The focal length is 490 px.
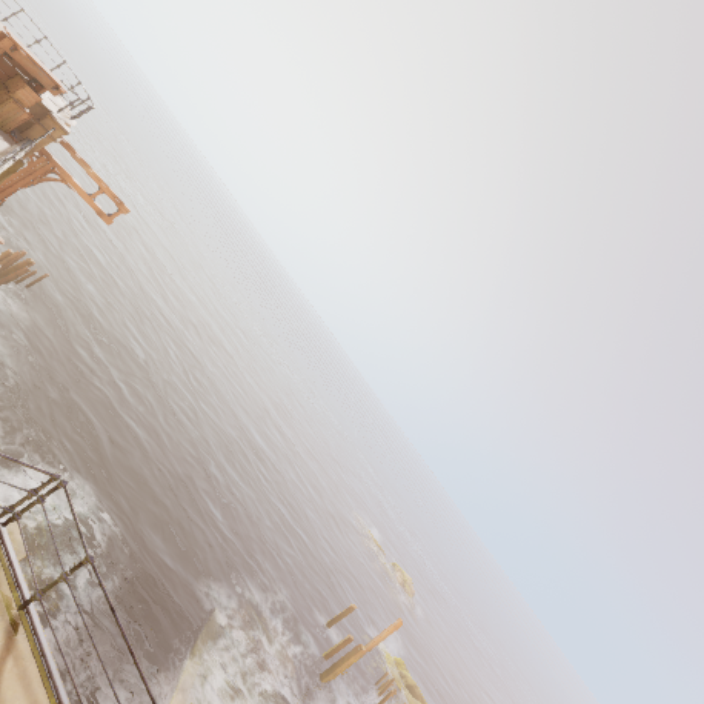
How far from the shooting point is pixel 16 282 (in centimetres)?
2743

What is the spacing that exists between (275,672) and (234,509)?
467 inches

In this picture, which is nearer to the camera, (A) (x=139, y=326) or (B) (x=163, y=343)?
(A) (x=139, y=326)

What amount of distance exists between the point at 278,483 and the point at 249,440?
5.01m

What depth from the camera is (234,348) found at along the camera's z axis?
234 ft

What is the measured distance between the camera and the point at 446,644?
7024 cm

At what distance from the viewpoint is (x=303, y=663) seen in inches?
1213

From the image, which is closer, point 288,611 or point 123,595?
point 123,595

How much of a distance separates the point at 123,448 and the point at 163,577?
296 inches

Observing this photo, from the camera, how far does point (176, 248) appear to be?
8063 centimetres

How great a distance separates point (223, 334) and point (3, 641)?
66045 mm

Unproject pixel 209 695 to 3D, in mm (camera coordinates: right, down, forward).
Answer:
(-5277, 13012, 20414)

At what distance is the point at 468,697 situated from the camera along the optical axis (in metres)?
61.8

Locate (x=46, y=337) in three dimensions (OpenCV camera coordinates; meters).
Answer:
(-16.48, -0.94, 28.57)

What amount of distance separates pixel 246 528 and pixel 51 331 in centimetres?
1772

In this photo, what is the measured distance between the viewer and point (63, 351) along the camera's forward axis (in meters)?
29.2

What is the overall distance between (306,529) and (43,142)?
38.9 metres

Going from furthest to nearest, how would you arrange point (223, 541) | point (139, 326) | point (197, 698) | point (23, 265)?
1. point (139, 326)
2. point (223, 541)
3. point (23, 265)
4. point (197, 698)

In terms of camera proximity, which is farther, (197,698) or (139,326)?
(139,326)

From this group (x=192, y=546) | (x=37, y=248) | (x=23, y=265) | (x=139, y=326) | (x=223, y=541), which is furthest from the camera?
(x=139, y=326)

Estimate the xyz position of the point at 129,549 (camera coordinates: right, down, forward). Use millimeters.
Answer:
(-9578, 8543, 23306)

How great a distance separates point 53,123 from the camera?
56.3ft

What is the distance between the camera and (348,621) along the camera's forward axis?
41.8m
